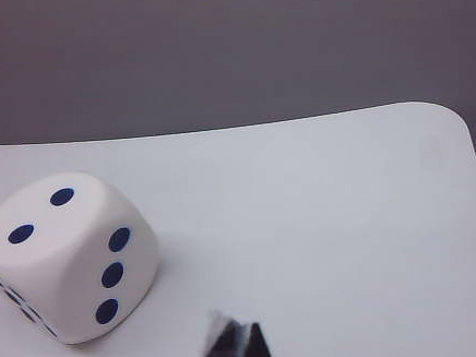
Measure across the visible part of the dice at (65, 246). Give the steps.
Physical size ~ 10.8 cm
Edge pixels: (14, 195), (131, 311)
Apparent size = sqrt((131 - 14)**2 + (311 - 195)**2) = 165 px
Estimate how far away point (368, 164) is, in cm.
41.9
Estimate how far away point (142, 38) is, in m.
0.85
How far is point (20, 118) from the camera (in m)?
1.01
